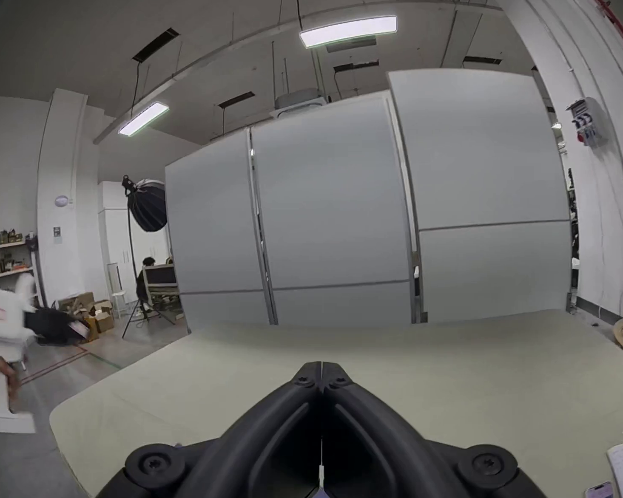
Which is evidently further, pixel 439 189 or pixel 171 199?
pixel 171 199

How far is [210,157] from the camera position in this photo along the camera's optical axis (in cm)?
178.0

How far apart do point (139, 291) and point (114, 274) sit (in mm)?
1076

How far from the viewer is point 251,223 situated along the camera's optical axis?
1.700m

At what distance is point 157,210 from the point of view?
3.085 m

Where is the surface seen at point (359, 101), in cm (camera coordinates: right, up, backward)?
(30.9, 98.5, -140.0)

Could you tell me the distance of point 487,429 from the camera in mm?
339

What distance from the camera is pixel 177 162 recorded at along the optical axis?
1.901 meters

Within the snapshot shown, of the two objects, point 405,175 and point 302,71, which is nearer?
point 405,175

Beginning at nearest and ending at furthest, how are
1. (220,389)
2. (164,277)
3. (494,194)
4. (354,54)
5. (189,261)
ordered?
(220,389)
(494,194)
(189,261)
(164,277)
(354,54)

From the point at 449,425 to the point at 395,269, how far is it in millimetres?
1086

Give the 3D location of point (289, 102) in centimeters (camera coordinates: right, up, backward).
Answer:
(-42.8, 278.4, -407.2)

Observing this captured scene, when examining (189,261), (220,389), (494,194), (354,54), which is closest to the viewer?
(220,389)

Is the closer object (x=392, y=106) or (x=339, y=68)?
(x=392, y=106)

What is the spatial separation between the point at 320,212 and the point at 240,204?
61.5 cm

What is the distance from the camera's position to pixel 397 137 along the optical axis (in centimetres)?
137.4

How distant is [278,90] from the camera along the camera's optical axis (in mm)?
6258

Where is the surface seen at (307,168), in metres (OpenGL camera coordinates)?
(-0.028, 0.536, -1.547)

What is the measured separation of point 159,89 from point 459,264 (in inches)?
218.91

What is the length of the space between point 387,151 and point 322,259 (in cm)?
80.4

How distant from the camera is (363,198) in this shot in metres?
1.454

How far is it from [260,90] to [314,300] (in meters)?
6.989

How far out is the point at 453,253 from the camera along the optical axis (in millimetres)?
1300
